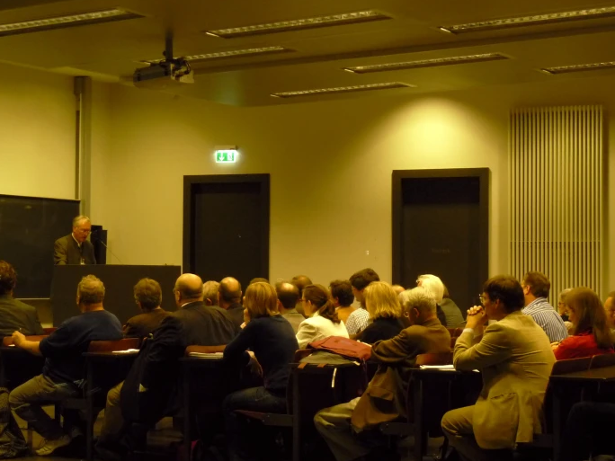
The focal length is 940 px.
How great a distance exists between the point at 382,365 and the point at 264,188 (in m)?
6.59

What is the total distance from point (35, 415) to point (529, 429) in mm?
3356

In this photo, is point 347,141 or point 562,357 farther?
point 347,141

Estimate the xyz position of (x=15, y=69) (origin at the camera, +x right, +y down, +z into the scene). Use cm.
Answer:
(-344, -190, 1116)

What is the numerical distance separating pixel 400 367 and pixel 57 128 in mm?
7809

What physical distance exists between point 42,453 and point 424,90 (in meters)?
5.29

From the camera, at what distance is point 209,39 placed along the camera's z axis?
743 cm

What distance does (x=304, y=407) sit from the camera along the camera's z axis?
544 cm

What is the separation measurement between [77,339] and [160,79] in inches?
96.5

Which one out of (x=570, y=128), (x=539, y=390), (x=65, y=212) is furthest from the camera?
(x=65, y=212)

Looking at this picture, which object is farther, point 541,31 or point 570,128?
point 570,128

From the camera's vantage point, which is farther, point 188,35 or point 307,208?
point 307,208

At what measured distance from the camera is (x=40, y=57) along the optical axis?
8241 millimetres

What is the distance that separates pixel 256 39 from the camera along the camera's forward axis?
290 inches

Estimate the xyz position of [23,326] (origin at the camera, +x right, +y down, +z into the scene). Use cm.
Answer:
(-197, 67, 658)

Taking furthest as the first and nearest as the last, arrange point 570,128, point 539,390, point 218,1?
point 570,128 → point 218,1 → point 539,390

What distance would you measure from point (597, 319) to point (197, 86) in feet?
17.3

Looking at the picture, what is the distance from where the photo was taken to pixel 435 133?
10518 mm

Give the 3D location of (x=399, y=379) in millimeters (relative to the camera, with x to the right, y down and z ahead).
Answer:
(501, 811, 5129)

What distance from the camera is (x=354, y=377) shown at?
18.0ft

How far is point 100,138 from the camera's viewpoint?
40.5 feet

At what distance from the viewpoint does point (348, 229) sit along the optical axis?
1104 centimetres
